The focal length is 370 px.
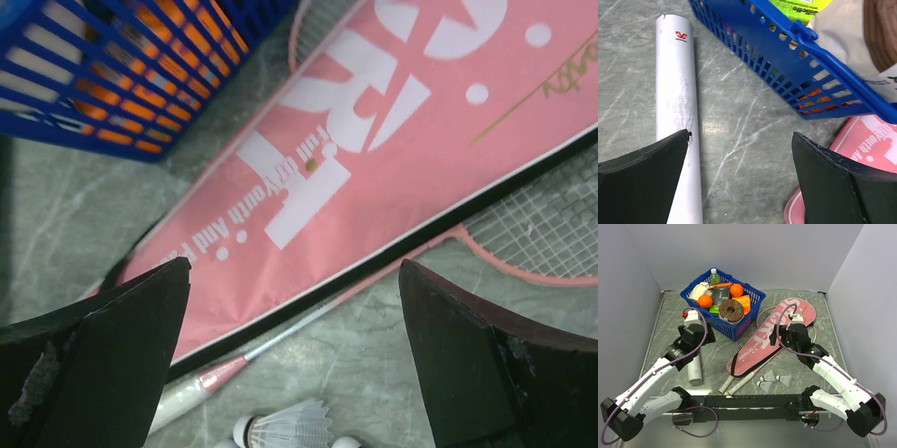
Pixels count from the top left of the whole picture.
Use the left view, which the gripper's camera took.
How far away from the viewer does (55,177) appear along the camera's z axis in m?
0.421

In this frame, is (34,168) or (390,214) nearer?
(390,214)

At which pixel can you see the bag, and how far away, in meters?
(374,159), 0.285 meters

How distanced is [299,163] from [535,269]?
0.203m

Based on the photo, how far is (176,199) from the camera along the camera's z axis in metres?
0.373

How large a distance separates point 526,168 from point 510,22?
11.6 cm

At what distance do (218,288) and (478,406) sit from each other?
0.854 feet

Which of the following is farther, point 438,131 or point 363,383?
point 363,383

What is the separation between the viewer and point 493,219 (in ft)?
0.954

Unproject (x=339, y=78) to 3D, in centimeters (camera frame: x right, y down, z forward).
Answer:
(2.8, -11.9, 30.3)

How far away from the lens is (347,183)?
0.288 metres

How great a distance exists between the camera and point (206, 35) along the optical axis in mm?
296

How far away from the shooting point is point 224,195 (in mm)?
331

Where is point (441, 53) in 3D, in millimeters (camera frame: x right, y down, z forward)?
(105, -131, 283)

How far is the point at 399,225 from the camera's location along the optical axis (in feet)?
0.915

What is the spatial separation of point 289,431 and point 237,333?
84 millimetres

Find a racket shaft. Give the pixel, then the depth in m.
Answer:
(295, 326), 0.312 m

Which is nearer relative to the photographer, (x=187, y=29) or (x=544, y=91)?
(x=544, y=91)

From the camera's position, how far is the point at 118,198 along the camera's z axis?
393 millimetres
